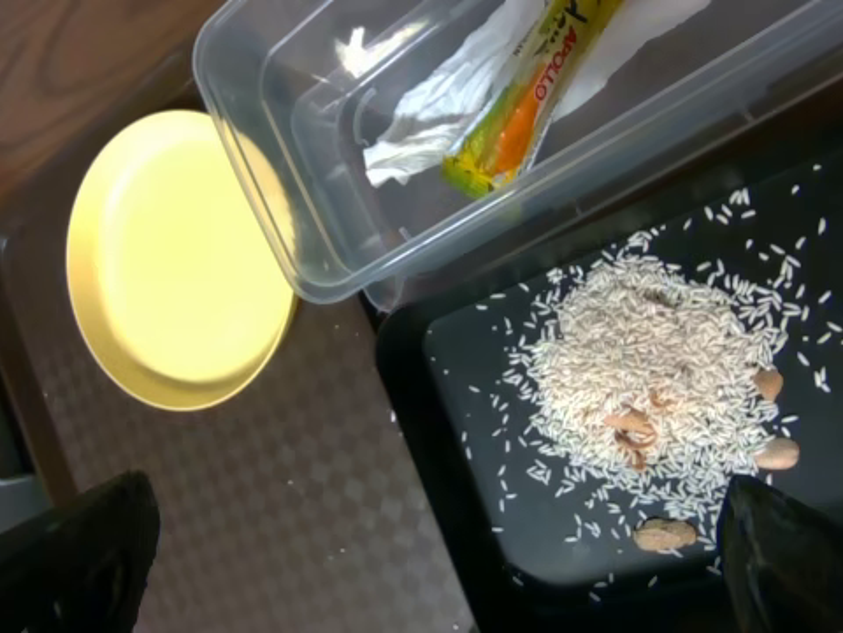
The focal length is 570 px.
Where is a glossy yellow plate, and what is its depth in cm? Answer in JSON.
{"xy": [180, 291], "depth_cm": 37.3}
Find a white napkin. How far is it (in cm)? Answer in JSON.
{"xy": [441, 104], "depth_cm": 28.4}
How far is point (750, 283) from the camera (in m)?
0.255
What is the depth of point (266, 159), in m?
0.247
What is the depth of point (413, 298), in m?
0.311
